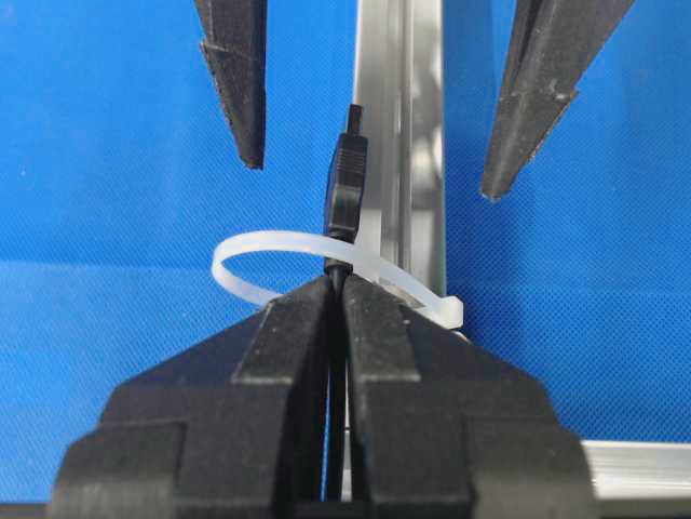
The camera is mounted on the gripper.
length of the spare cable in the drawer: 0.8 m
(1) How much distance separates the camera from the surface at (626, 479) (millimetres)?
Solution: 177 millimeters
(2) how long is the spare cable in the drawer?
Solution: the spare cable in the drawer is 0.8 m long.
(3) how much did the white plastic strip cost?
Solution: i can't tell its price from a photo.
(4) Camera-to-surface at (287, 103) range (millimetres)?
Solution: 264 millimeters
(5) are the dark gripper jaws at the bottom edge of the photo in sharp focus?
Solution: no, they look blurry down at the bottom edge.
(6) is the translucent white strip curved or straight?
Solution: curved
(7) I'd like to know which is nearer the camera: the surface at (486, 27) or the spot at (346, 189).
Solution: the spot at (346, 189)
